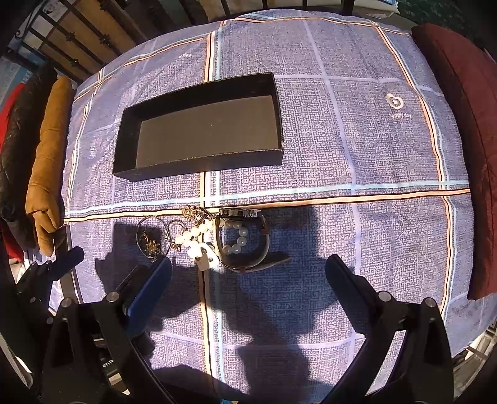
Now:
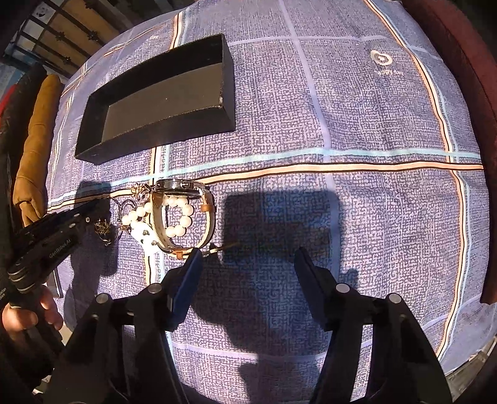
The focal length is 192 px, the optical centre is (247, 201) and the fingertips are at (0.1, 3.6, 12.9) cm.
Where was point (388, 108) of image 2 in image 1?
[397, 149]
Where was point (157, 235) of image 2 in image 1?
[217, 253]
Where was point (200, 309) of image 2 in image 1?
[253, 313]
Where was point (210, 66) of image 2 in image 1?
[253, 98]
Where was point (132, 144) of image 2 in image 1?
[181, 169]
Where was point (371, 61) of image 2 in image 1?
[386, 104]
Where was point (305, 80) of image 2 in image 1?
[337, 123]
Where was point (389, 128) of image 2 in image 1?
[397, 165]
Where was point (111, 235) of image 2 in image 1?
[158, 252]
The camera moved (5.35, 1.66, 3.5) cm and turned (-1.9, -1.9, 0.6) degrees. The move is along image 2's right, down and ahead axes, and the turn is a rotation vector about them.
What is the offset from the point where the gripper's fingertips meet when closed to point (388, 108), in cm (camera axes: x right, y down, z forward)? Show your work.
Match in image 1: (397, 149)
Lens distortion: too large to triangulate
Depth by eye ≈ 12.7 cm
Right of the camera ≈ 13.2 cm
Down from the camera ≈ -8.7 cm
Offset = (right, down, depth) - fingertips = (13.2, -8.7, 12.7) - (0.1, 3.6, 12.9) = (13.1, -12.3, -0.2) cm
Between the fingers? no
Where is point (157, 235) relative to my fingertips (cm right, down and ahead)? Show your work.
Match in image 1: (217, 253)
Lens distortion: too large to triangulate
Depth by eye ≈ 14.3 cm
Right of the camera ≈ -7.3 cm
Down from the camera ≈ 2.8 cm
Offset = (right, down, depth) - fingertips = (-7.3, 2.8, 14.3) - (0.1, 3.6, 12.9) = (-7.4, -0.8, 1.4) cm
Between the fingers? no
